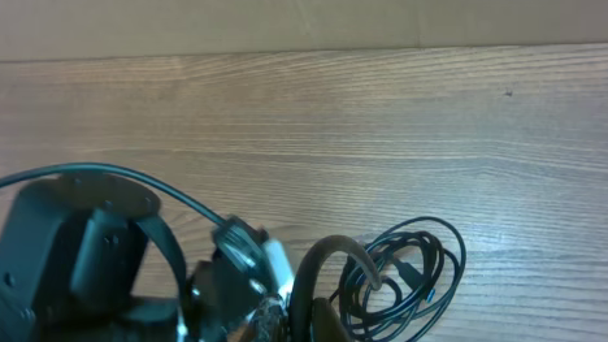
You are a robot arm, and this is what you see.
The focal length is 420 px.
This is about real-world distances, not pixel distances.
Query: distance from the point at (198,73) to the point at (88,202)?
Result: 0.487 m
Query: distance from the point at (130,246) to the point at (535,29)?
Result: 0.503 m
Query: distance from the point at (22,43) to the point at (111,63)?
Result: 0.171 m
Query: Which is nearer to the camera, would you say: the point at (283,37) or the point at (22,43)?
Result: The point at (283,37)
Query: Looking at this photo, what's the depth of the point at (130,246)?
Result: 0.229 m
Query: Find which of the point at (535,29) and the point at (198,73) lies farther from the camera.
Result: The point at (198,73)
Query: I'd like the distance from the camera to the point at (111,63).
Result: 0.737 m
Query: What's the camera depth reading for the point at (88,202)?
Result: 0.216 m
